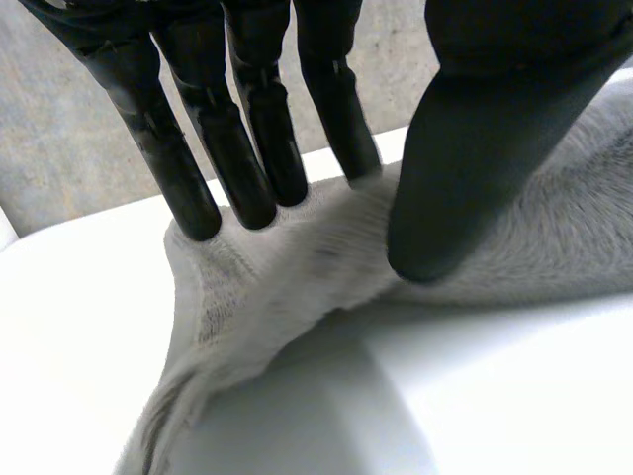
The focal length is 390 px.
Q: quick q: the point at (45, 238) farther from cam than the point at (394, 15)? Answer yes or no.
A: No.
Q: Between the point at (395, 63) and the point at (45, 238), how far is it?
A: 64.9 cm.
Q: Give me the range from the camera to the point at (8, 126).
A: 57.2 cm.
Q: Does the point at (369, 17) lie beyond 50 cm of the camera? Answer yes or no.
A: Yes.
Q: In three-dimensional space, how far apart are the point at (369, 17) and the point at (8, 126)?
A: 59.6 cm.
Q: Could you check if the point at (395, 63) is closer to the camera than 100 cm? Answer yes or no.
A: Yes.
